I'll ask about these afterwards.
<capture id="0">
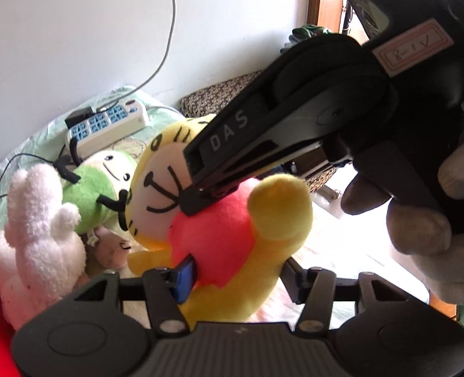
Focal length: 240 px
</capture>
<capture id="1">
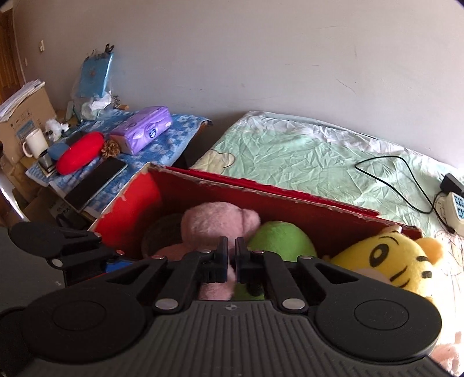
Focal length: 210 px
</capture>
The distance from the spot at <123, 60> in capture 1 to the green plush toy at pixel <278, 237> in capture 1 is 89.4 cm.
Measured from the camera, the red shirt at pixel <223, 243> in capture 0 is 12.4 cm away.
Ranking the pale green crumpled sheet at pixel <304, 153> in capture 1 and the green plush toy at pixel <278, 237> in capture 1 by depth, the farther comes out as the pale green crumpled sheet.
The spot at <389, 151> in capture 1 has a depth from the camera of 44.1 cm.
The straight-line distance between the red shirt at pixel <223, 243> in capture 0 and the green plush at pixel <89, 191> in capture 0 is 17.0 cm.
